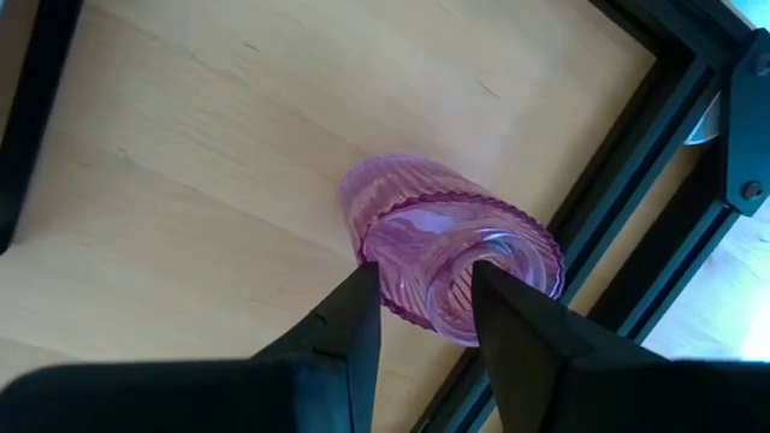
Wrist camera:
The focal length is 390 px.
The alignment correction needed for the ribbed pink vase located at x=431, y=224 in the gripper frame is 0.3 centimetres right and 1.5 centimetres up.
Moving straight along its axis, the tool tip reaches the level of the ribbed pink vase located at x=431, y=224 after 0.6 centimetres.
